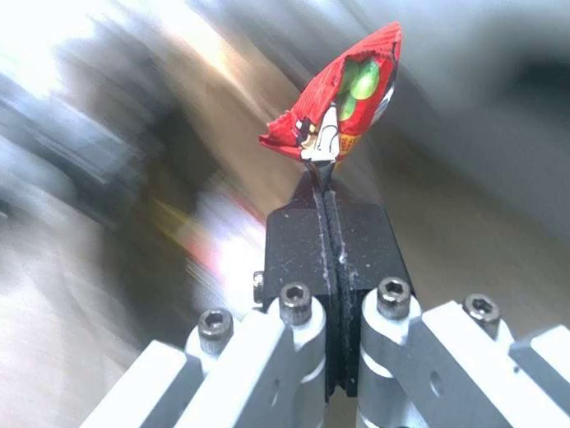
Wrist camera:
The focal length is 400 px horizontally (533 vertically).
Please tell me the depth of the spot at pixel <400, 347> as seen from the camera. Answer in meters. 0.091 m
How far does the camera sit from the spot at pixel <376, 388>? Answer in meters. 0.099 m
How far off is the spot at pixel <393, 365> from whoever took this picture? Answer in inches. 3.7 in
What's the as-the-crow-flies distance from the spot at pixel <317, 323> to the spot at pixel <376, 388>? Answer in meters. 0.020 m
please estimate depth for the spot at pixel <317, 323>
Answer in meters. 0.095 m
